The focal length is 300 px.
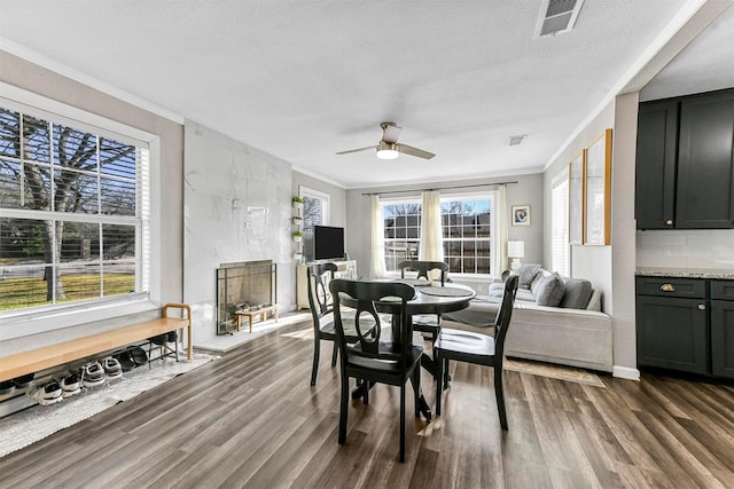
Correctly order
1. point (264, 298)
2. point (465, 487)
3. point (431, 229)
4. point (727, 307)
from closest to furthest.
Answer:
point (465, 487)
point (727, 307)
point (264, 298)
point (431, 229)

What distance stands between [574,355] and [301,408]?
253 centimetres

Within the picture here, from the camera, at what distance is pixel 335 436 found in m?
1.91

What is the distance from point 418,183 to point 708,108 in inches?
173

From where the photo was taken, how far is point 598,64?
7.77 ft

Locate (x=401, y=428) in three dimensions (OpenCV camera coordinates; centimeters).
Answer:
(19, 102, 168)

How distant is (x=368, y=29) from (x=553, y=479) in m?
2.79

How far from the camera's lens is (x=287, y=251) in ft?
17.2

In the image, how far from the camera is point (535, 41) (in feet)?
6.81

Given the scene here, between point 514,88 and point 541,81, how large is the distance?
0.71 feet

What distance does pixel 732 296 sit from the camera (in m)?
2.54

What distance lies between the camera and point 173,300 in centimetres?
334

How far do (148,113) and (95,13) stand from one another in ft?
4.41

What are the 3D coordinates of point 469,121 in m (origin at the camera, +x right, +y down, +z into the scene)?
(1.18, -1.41, 3.48)

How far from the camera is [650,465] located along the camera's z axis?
1665mm

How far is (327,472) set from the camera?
161cm

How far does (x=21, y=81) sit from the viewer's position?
2.22m

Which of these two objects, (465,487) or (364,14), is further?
(364,14)

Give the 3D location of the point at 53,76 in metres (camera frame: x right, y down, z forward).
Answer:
(-2.47, -1.33, 2.39)

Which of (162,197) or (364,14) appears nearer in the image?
(364,14)

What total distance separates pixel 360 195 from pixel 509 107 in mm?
4350

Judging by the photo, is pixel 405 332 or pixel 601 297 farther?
pixel 601 297

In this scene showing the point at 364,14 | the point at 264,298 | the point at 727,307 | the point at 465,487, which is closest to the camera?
the point at 465,487
